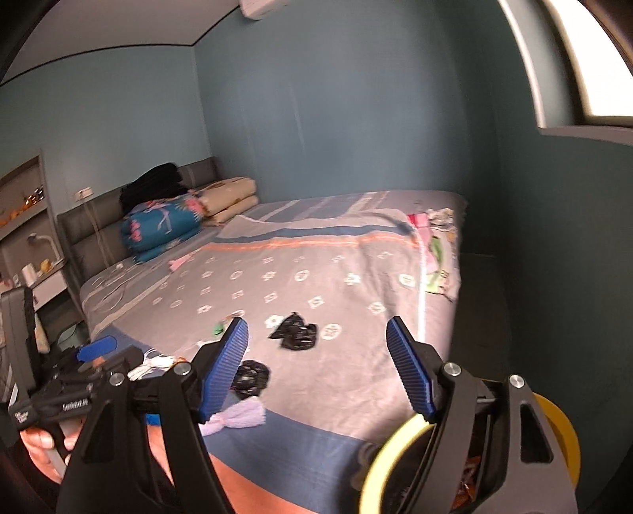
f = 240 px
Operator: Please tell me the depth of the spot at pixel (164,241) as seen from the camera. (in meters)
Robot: About 1.480 meters
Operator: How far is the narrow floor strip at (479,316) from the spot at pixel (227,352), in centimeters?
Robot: About 124.9 centimeters
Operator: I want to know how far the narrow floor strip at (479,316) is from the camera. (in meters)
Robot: About 0.989 meters
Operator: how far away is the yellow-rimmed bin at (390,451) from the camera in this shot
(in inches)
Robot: About 7.7 inches
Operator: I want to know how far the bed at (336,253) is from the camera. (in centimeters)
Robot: About 81.5 centimeters
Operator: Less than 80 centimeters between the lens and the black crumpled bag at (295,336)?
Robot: Yes
